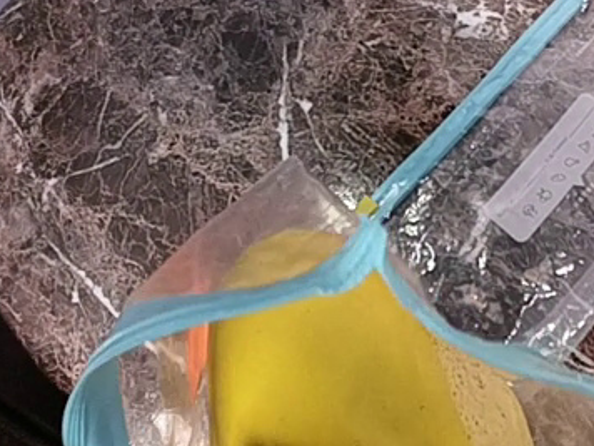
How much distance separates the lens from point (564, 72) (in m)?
0.279

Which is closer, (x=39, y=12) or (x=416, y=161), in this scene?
(x=416, y=161)

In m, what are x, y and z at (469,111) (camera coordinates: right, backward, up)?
(0.090, -0.286, 0.058)

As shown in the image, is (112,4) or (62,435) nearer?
(62,435)

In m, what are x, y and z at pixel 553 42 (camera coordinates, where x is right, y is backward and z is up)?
(0.141, -0.284, 0.100)

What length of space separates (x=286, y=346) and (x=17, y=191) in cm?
35.1

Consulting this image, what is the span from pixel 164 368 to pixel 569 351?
0.210 meters

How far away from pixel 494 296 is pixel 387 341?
6.38 inches

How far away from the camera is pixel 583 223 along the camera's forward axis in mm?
255

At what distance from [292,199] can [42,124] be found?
227mm

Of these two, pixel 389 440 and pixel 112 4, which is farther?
pixel 112 4

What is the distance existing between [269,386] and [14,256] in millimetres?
335

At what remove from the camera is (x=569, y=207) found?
0.260 m

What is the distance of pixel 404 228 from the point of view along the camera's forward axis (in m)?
0.287

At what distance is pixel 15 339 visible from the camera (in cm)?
8.7

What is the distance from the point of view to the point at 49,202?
0.379 meters

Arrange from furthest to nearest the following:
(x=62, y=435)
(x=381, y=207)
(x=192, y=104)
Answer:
(x=192, y=104)
(x=381, y=207)
(x=62, y=435)

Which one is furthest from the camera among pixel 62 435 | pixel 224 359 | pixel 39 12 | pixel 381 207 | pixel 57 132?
pixel 39 12

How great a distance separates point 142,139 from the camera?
36.4 centimetres

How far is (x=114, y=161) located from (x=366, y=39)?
0.182 m

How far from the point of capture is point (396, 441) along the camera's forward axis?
98 millimetres

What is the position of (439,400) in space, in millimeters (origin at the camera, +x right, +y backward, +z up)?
(29, -113, -37)

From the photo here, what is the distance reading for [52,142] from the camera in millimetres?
395
